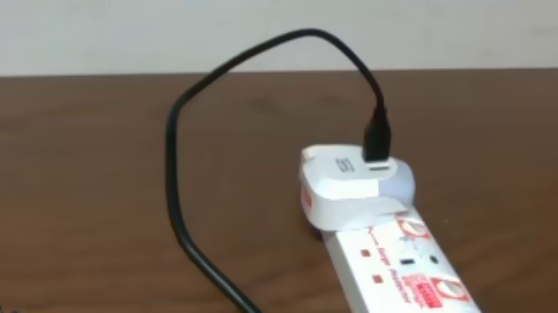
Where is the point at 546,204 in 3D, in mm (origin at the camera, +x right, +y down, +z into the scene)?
(207, 37, 437)

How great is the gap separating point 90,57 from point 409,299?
0.420 metres

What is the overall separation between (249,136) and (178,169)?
7.9 centimetres

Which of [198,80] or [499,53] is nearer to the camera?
[198,80]

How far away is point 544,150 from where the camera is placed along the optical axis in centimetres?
51.0

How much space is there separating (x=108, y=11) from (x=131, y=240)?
284 millimetres

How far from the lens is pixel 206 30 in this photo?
0.592m

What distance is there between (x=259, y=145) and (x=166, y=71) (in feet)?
0.573

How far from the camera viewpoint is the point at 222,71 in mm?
607

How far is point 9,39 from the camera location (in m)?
0.558

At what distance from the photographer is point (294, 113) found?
1.784 feet

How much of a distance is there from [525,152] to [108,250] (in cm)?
36.6

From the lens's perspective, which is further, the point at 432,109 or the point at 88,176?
the point at 432,109

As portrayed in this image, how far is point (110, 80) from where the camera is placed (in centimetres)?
58.8

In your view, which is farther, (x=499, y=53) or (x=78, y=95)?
(x=499, y=53)

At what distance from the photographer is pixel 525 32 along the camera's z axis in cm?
66.2

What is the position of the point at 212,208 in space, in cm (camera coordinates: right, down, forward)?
(-4.7, 3.7, 40.7)

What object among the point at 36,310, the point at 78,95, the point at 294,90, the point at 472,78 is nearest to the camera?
the point at 36,310

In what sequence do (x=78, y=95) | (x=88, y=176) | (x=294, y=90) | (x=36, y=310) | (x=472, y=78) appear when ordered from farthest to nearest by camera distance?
(x=472, y=78)
(x=294, y=90)
(x=78, y=95)
(x=88, y=176)
(x=36, y=310)

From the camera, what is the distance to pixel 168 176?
436 mm

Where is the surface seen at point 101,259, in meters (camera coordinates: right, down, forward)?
(-0.110, 0.064, 0.355)

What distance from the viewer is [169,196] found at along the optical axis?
416 millimetres

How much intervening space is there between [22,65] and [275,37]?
25.8 centimetres
